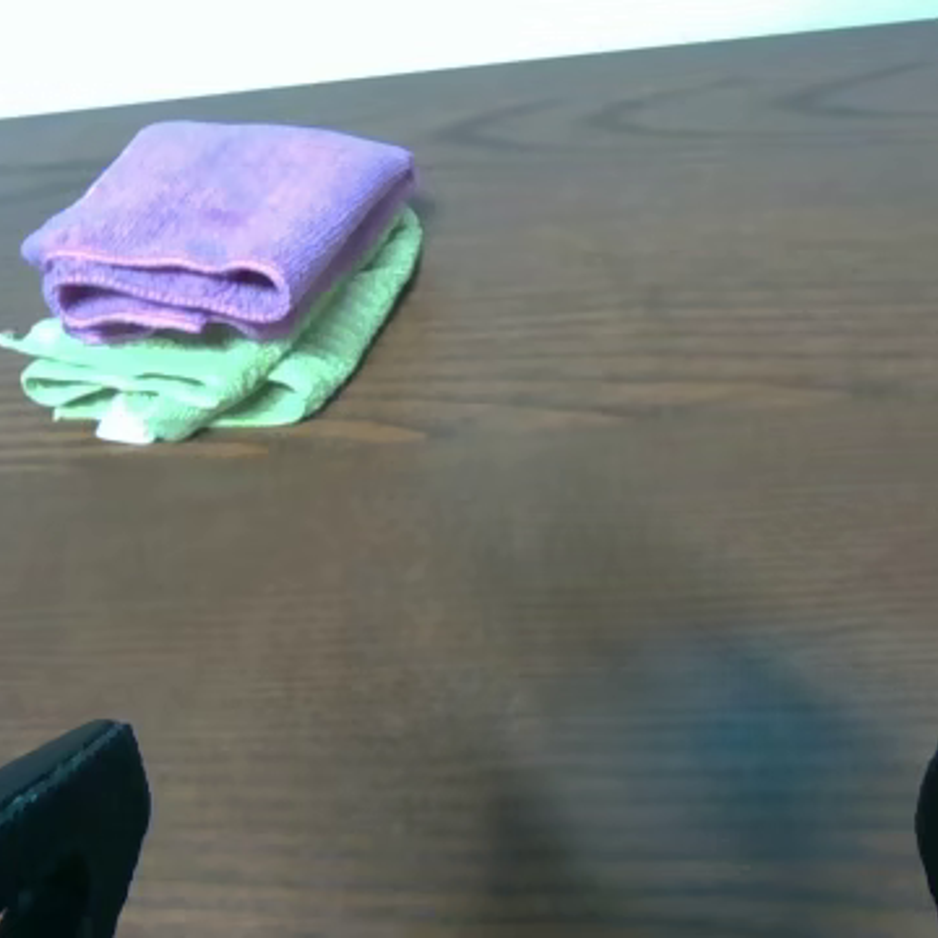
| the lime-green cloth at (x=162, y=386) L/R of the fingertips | left |
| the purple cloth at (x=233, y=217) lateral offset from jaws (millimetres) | left by 106 |
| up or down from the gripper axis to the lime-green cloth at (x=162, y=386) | down |
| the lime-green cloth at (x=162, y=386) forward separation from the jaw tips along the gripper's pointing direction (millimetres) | 221 |
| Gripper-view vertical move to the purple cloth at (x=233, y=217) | up |
